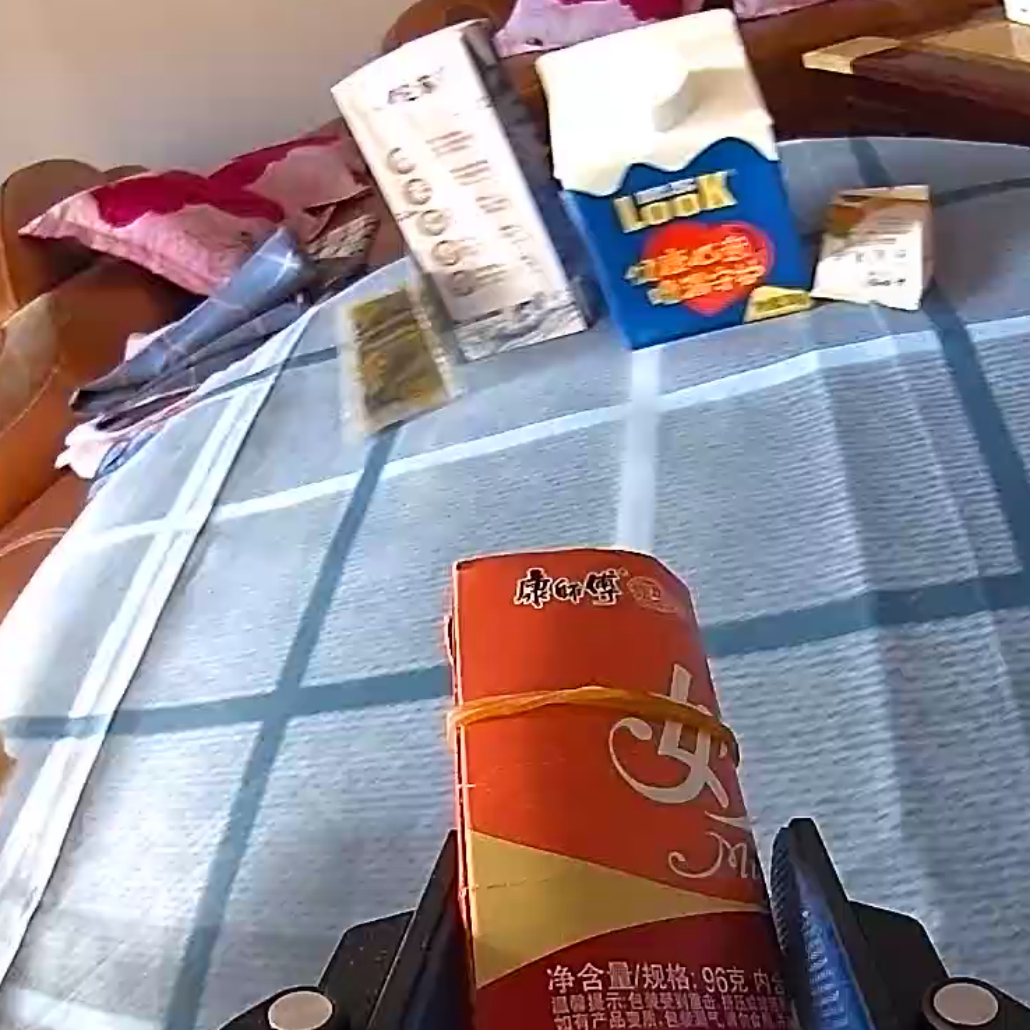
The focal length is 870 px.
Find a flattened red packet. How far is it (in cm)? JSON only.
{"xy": [606, 821], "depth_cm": 10.5}
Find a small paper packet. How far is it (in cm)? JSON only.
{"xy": [878, 249], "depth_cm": 27.0}
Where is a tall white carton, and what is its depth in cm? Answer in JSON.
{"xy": [466, 193], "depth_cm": 28.6}
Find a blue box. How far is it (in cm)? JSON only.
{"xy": [683, 242], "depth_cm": 27.5}
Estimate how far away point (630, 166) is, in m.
0.253
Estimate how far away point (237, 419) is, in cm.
37.0
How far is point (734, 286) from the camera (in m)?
0.285
